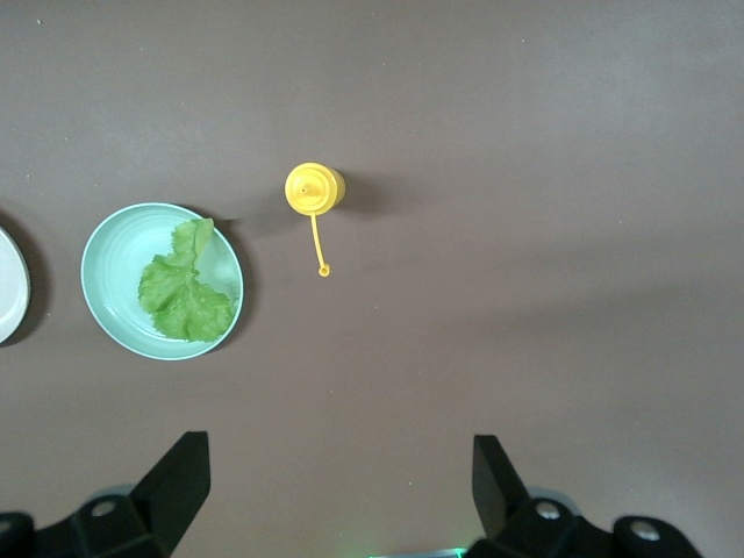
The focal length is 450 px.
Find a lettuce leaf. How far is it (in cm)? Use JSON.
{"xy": [187, 308], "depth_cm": 56.3}
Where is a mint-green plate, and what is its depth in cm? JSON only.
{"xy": [122, 244], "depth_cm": 55.5}
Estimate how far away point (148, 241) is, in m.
0.557
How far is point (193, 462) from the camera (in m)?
0.137
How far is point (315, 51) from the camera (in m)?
0.512
